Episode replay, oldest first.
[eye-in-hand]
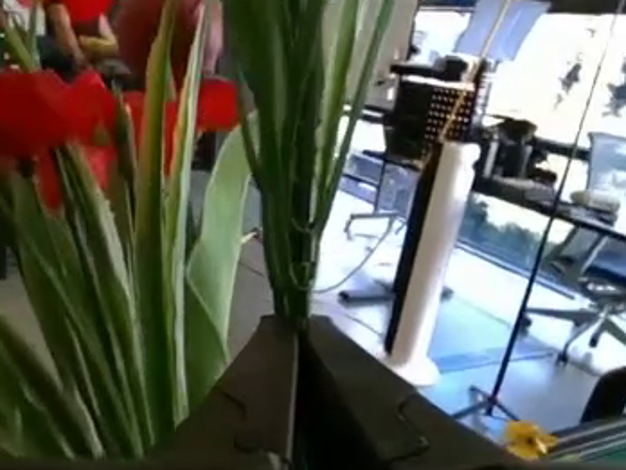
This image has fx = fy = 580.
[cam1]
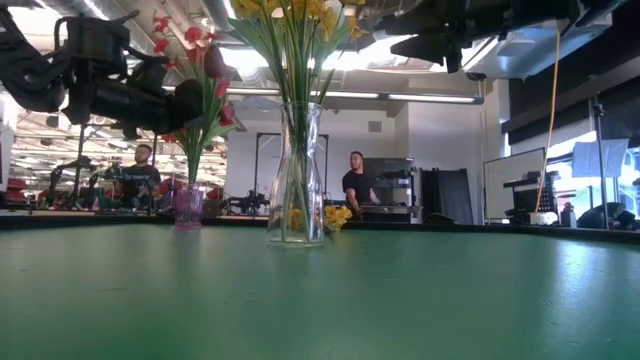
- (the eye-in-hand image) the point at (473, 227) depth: 3.97 m
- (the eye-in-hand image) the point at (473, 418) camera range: 2.32 m
